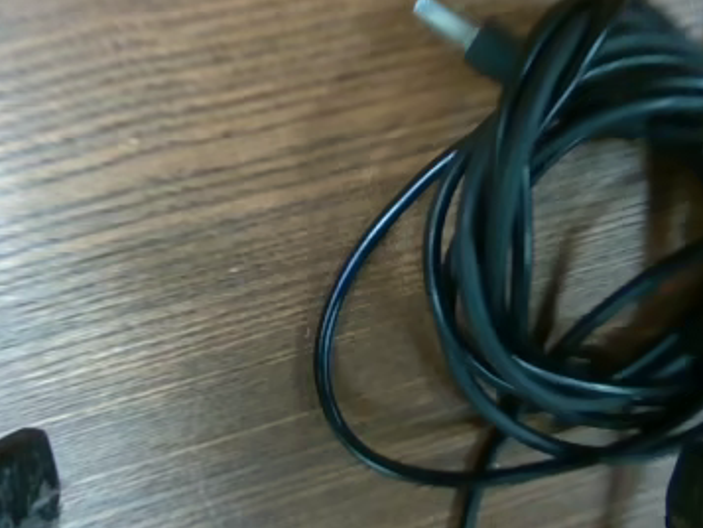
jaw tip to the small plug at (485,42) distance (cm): 8.3
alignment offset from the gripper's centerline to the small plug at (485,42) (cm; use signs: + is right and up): [2.3, 5.2]
